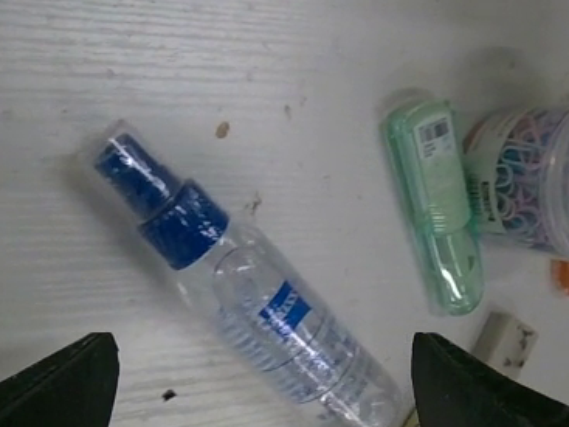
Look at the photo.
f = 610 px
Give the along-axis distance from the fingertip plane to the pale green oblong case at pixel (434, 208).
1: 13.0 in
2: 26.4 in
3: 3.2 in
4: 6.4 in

3

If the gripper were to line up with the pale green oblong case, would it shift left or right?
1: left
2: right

2

